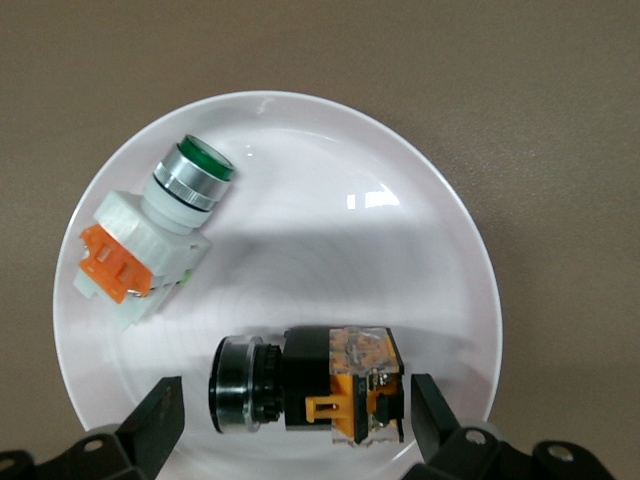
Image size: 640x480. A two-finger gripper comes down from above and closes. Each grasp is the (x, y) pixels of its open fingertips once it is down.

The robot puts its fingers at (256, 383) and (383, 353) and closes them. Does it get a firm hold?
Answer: No

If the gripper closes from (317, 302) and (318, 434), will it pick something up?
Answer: Yes

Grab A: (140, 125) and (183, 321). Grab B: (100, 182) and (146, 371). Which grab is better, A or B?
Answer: A

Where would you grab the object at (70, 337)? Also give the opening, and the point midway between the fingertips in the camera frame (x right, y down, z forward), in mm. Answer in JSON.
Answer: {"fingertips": [[152, 108], [206, 302]], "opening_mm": 88, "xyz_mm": [-62, -16, 167]}

